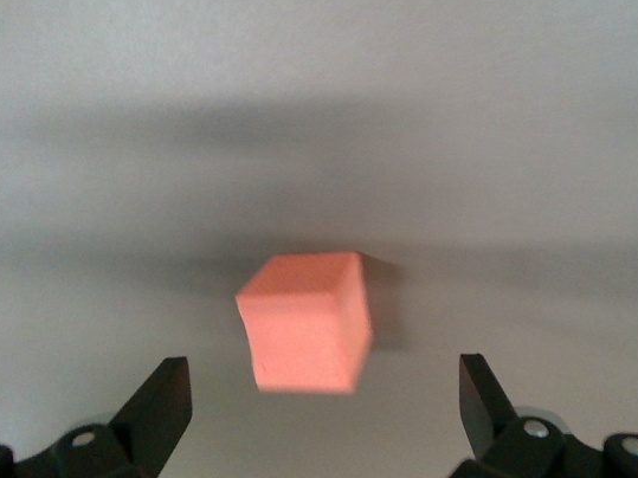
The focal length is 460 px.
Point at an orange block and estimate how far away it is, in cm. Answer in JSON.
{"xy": [303, 309], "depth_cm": 24.7}
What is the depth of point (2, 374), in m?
0.41
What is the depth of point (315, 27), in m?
0.26
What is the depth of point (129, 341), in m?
0.36
